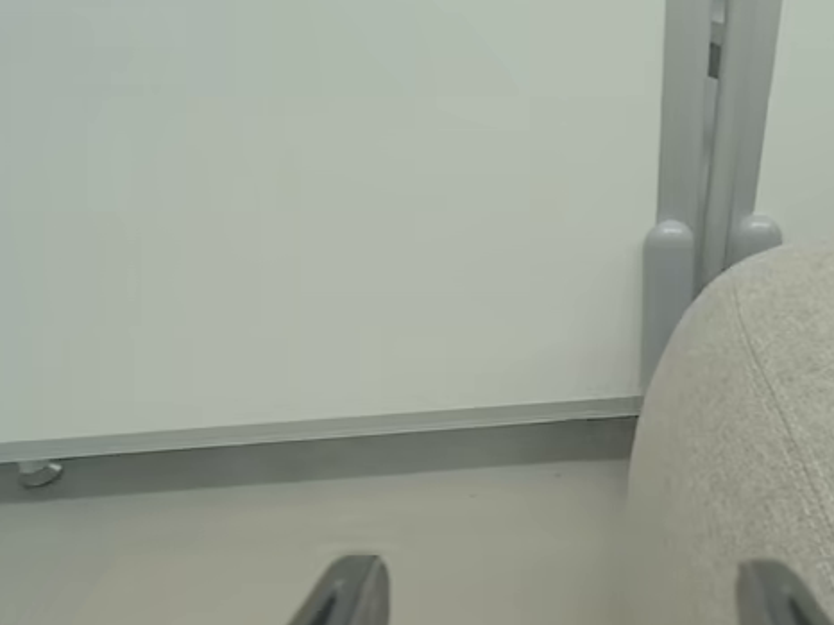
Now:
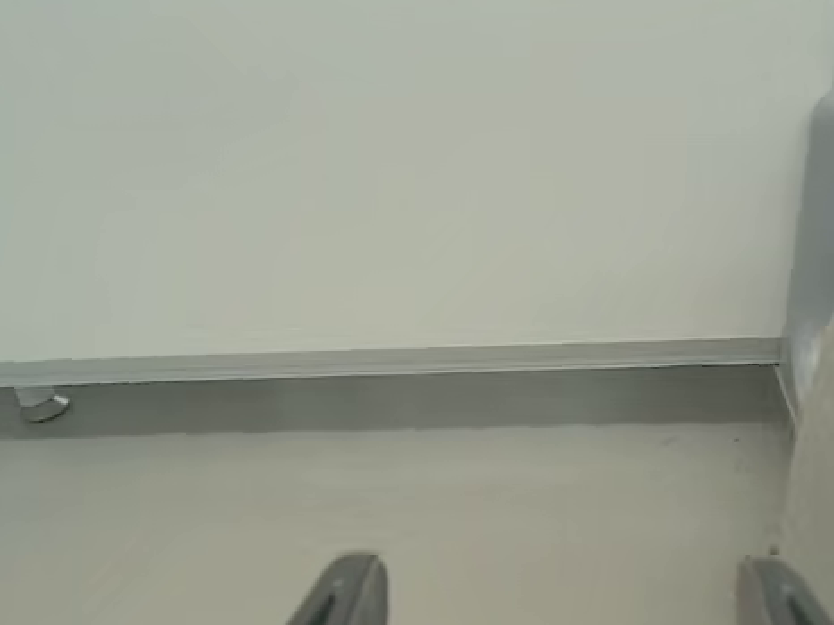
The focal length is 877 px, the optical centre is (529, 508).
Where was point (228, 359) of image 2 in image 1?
[205, 431]
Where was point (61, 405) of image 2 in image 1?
[55, 472]
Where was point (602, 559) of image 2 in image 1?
[510, 572]
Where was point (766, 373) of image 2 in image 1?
[630, 423]
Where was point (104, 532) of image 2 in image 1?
[113, 576]
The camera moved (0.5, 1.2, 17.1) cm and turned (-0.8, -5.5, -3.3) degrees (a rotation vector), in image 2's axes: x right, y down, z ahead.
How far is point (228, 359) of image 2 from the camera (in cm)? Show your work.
Match in image 1: (205, 431)
Lens distortion: small
With the camera's turn undone = (205, 431) rotated by (0.8, 5.5, 3.3) degrees = (302, 405)
Disparity in x = 302 - 228 = 74 px
Pixels from centre = 302 - 529 = -227 px
Depth = (focal length * move right - pixels from centre * move ahead) / disparity = (877 * 0.5 - (-227) * 17.1) / 74 = (438.5 - (-3881.7)) / 74 = 4320.2 / 74 = 58.4 cm
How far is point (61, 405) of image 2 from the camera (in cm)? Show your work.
Match in image 1: (55, 472)
Lens distortion: small
With the camera's turn undone = (55, 472) rotated by (0.8, 5.5, 3.3) degrees = (161, 438)
Disparity in x = 161 - 61 = 100 px
Pixels from centre = 161 - 529 = -368 px
Depth = (focal length * move right - pixels from centre * move ahead) / disparity = (877 * 0.5 - (-368) * 17.1) / 100 = (438.5 - (-6292.8)) / 100 = 6731.3 / 100 = 67.3 cm
